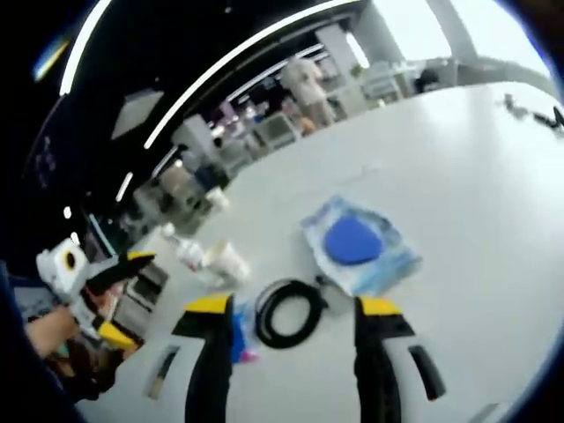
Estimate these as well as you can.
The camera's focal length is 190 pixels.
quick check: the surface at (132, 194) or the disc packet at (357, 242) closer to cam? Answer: the disc packet at (357, 242)
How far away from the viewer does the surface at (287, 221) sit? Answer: 0.44 m
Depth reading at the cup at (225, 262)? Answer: 0.32 m
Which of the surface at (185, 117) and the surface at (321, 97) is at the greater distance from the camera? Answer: the surface at (185, 117)
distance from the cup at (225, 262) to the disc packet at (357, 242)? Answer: 0.23 m
